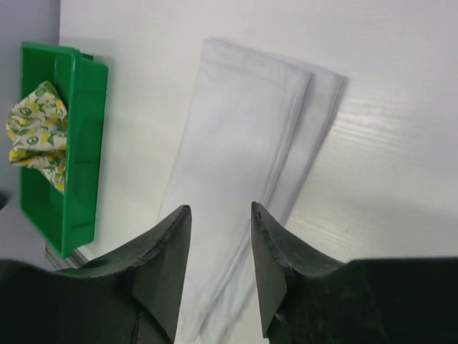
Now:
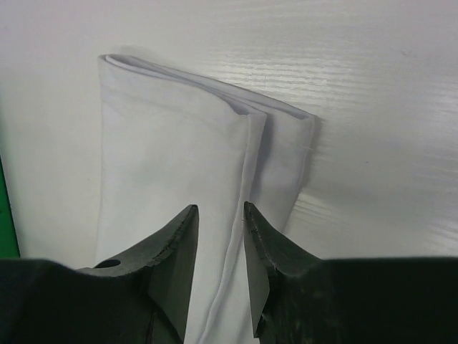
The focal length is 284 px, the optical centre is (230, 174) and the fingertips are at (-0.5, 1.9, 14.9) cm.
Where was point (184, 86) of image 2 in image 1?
[259, 56]
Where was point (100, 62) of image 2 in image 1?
[205, 42]
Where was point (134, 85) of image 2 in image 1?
[225, 56]
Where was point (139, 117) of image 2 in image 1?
[223, 79]
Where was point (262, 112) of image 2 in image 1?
[308, 70]
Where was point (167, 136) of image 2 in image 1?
[240, 93]
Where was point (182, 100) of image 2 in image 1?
[256, 66]
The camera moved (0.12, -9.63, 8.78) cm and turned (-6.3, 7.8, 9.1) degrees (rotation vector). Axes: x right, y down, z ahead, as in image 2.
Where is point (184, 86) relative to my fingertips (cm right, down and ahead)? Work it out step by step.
Match in image 1: (259, 56)
Lens distortion: small
With the camera's turn undone = (259, 56) rotated by (6.3, -7.8, -9.1) degrees = (198, 17)
Parallax in y = 17 - 86 = -69 px
Pixels from centre = 17 - 174 = -157 px
Depth = (focal length * move down - pixels from centre * move ahead) / parallax = (284 * (-9.63) - (-157) * 8.78) / (-69) = (-2734.92 - (-1378.46)) / (-69) = -1356.46 / (-69) = 19.7 cm
Right of the camera = (x - centre x) * depth / focal length = (184 - 230) * 19.7 / 284 = -3.2 cm
Down from the camera = (y - centre y) * depth / focal length = (86 - 174) * 19.7 / 284 = -6.1 cm
Offset = (right, down, depth) - fingertips = (-3.2, -6.1, 19.7) - (-0.5, 1.9, 14.9) = (-2.7, -8.0, 4.8) cm
If I closed now, would that point be between the fingertips? no
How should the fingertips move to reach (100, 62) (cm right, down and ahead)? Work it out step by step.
Match in image 1: (205, 42)
Lens distortion: small
With the camera's turn undone = (205, 42) rotated by (6.3, -7.8, -9.1) degrees = (137, 7)
Parallax in y = 7 - 62 = -55 px
Pixels from centre = 7 - 174 = -167 px
Depth = (focal length * move down - pixels from centre * move ahead) / parallax = (284 * (-9.63) - (-167) * 8.78) / (-55) = (-2734.92 - (-1466.26)) / (-55) = -1268.66 / (-55) = 23.1 cm
Right of the camera = (x - centre x) * depth / focal length = (100 - 230) * 23.1 / 284 = -10.6 cm
Down from the camera = (y - centre y) * depth / focal length = (62 - 174) * 23.1 / 284 = -9.1 cm
Offset = (right, down, depth) - fingertips = (-10.6, -9.1, 23.1) - (-0.5, 1.9, 14.9) = (-10.1, -11.0, 8.2) cm
If I closed now, would that point be between the fingertips? no
